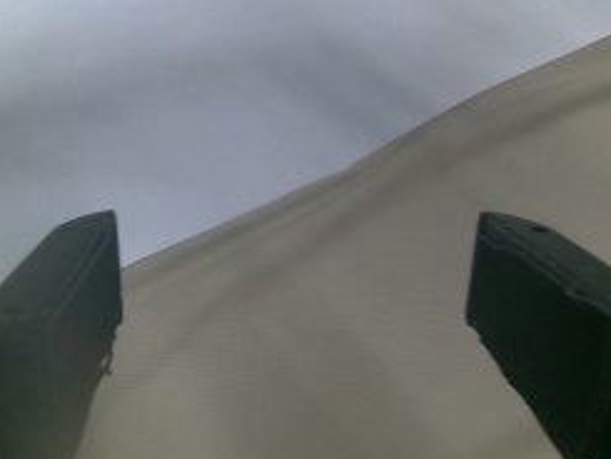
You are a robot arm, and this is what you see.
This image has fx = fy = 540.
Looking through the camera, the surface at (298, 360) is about 18 cm away.
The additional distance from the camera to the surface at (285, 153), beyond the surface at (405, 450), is 6 cm.
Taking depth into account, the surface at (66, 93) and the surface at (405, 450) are 20 cm apart.
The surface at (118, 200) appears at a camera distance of 21 cm.
